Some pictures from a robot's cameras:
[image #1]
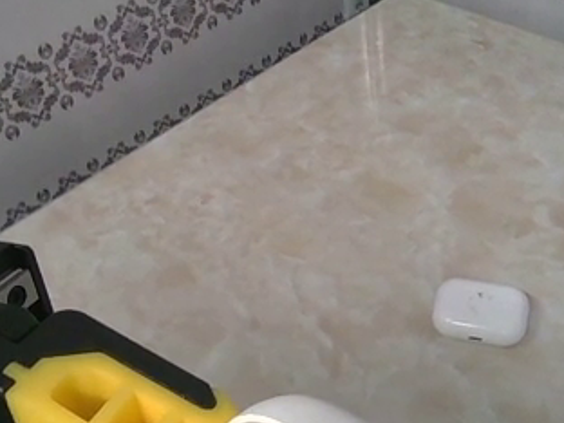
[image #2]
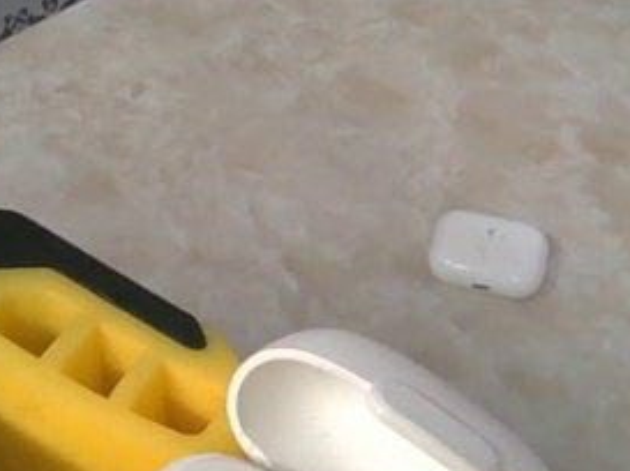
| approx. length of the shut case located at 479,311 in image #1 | 5.9 centimeters |
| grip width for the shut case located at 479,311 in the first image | 4.1 centimeters |
